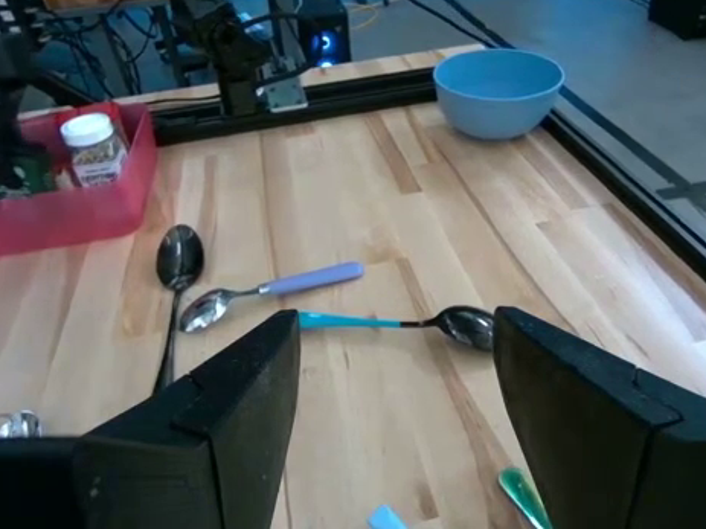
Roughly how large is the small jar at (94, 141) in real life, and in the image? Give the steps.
True size ≈ 6.5 cm
Edges: (86, 115), (107, 182)
Size in the image = √((107 − 86)² + (182 − 115)²) = 70 px
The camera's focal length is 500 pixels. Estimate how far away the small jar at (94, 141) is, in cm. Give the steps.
Depth = focal length × true size / size in the image = 500 × 6.5 / 70 = 46.4 cm
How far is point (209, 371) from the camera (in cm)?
7.6
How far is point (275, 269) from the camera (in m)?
0.461
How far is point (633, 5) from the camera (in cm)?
356.4
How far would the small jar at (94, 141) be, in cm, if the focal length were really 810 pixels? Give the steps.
Depth = focal length × true size / size in the image = 810 × 6.5 / 70 = 75.2 cm
